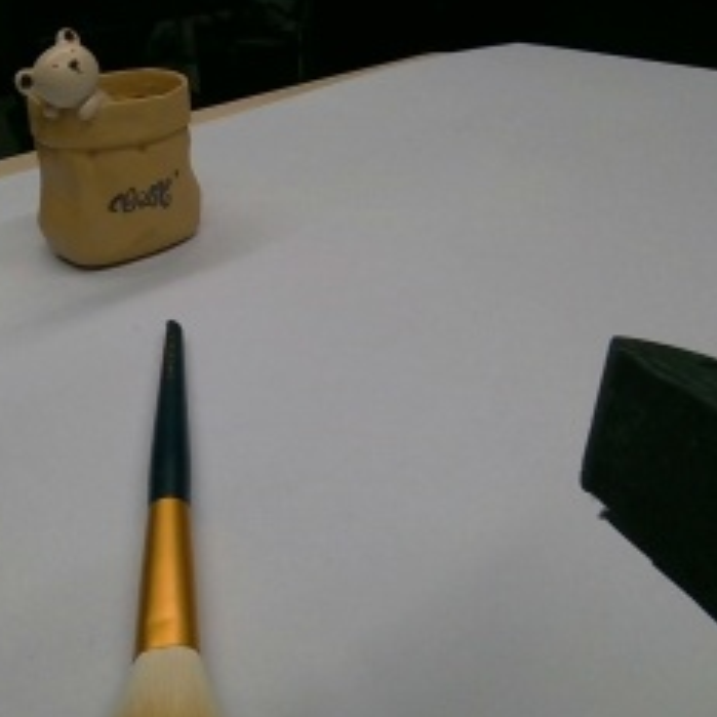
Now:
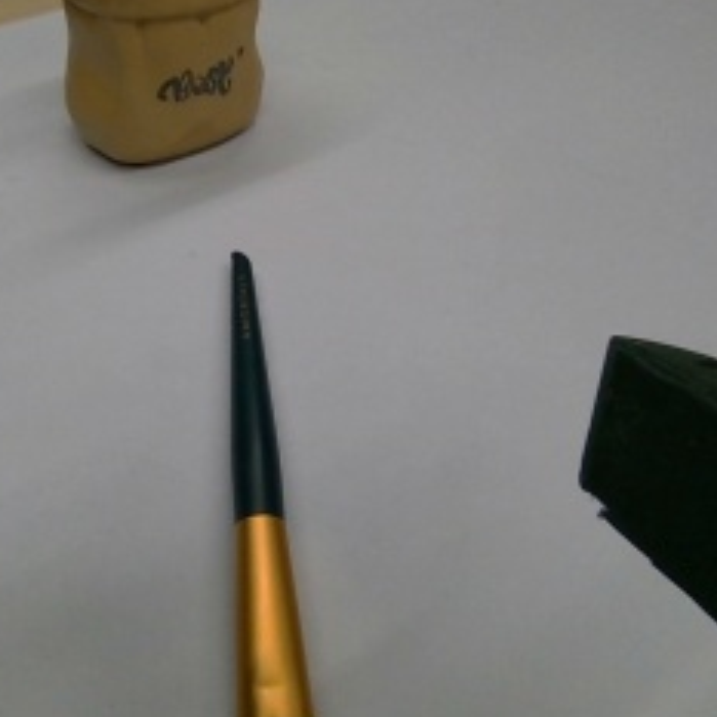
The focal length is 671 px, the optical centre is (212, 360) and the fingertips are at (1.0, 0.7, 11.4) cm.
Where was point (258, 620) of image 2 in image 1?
[158, 573]
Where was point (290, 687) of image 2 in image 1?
[181, 619]
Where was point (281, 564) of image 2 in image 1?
[183, 534]
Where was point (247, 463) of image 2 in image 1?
[162, 459]
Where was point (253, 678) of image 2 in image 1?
[149, 614]
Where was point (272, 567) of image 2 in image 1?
[175, 536]
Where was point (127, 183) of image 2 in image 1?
[88, 280]
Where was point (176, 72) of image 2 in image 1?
[123, 189]
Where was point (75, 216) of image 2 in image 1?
[42, 306]
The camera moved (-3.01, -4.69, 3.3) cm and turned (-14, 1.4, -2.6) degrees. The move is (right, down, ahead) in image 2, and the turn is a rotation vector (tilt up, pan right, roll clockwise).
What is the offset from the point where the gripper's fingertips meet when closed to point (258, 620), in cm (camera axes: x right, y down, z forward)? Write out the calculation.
Same point in image 1: (158, 573)
Lens distortion: small
Corrected for the turn = (158, 573) rotated by (14, -1.4, 2.6) degrees = (139, 400)
Parallax in y = 400 - 620 = -220 px
Pixels from centre = 400 - 360 = 40 px
Depth = (focal length × move down - pixels from centre × move ahead) / parallax = (671 × (-4.69) - 40 × 3.3) / (-220) = (-3146.99 - 132) / (-220) = -3278.99 / (-220) = 14.9 cm
Right of the camera = (x - centre x) × depth / focal length = (258 - 212) × 14.9 / 671 = 1.0 cm
Down from the camera = (y - centre y) × depth / focal length = (620 - 360) × 14.9 / 671 = 5.8 cm
Offset = (right, down, depth) - fingertips = (1.0, 5.8, 14.9) - (1.0, 0.7, 11.4) = (0.0, 5.1, 3.5) cm
Is that point where the fingertips would close? no
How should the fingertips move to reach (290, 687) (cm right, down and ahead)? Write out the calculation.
Same point in image 1: (181, 619)
Lens distortion: small
Corrected for the turn = (181, 619) rotated by (14, -1.4, 2.6) degrees = (159, 442)
Parallax in y = 442 - 687 = -245 px
Pixels from centre = 442 - 360 = 82 px
Depth = (focal length × move down - pixels from centre × move ahead) / parallax = (671 × (-4.69) - 82 × 3.3) / (-245) = (-3146.99 - 270.6) / (-245) = -3417.59 / (-245) = 13.9 cm
Right of the camera = (x - centre x) × depth / focal length = (290 - 212) × 13.9 / 671 = 1.6 cm
Down from the camera = (y - centre y) × depth / focal length = (687 - 360) × 13.9 / 671 = 6.8 cm
Offset = (right, down, depth) - fingertips = (1.6, 6.8, 13.9) - (1.0, 0.7, 11.4) = (0.6, 6.1, 2.5) cm
Is that point where the fingertips would close? no
